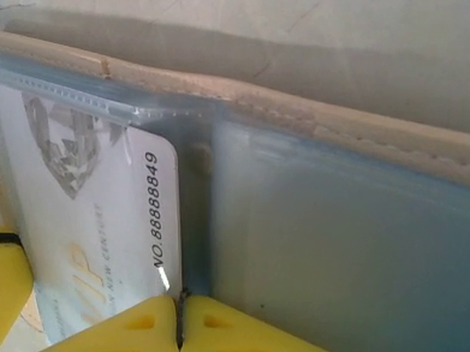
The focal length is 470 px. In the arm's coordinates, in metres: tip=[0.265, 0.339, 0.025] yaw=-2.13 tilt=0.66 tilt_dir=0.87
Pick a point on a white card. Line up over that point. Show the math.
White card: pixel (95, 218)
Where the gripper would land: (206, 299)
Error right in the image ≈ -0.028 m
Error up in the image ≈ 0.012 m
Image right, in the arm's axes = (cos(yaw), sin(yaw)) = (cos(-2.13), sin(-2.13)) = (-0.531, -0.848)
Image up, in the arm's axes = (-sin(yaw), cos(yaw)) = (0.848, -0.531)
Move = error right * image right + error up * image up = -0.028 * (-0.531, -0.848) + 0.012 * (0.848, -0.531) = (0.025, 0.017) m
New position = tip + move = (0.265, 0.339) + (0.025, 0.017) = (0.290, 0.356) m
Distance to move = sqrt(0.025^2 + 0.017^2) = 0.030 m
Already lined up (within 0.02 m)? 0.030 >= 0.02, so no
